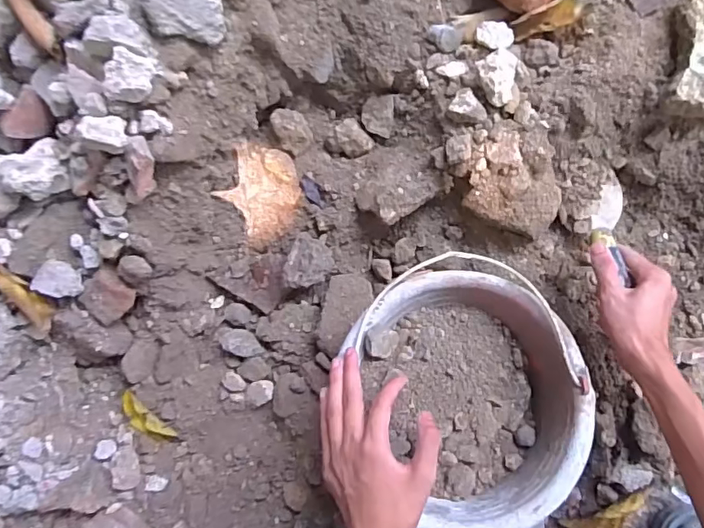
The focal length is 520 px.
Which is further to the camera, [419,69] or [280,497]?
[280,497]

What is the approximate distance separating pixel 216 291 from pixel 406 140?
0.304 m

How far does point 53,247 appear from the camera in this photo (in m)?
0.605

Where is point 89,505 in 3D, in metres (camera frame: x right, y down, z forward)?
(-0.301, 0.281, 0.632)

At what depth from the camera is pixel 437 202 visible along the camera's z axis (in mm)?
634

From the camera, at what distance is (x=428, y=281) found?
1.741 feet

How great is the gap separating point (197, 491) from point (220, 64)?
1.644 feet

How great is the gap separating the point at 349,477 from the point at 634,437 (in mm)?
317

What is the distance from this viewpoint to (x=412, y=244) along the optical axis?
63.3 cm

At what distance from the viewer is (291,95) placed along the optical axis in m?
0.626

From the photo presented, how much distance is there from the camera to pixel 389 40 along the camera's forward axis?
58.9 cm

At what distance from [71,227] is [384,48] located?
15.48 inches

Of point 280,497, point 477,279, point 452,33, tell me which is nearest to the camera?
point 477,279

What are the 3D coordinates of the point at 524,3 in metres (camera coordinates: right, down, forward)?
(0.193, -0.288, 0.568)

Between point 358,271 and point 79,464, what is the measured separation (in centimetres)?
39.2

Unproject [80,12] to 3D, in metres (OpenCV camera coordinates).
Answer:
(-0.231, -0.217, 0.496)

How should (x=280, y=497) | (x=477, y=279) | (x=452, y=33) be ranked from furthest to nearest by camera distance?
1. (x=280, y=497)
2. (x=452, y=33)
3. (x=477, y=279)

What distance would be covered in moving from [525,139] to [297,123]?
0.860ft

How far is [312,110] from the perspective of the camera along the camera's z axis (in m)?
0.661

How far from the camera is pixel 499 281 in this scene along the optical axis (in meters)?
0.516

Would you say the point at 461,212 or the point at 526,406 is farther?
the point at 461,212

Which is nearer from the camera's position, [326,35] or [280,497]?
[326,35]

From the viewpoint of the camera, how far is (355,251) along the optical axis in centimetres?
66.0
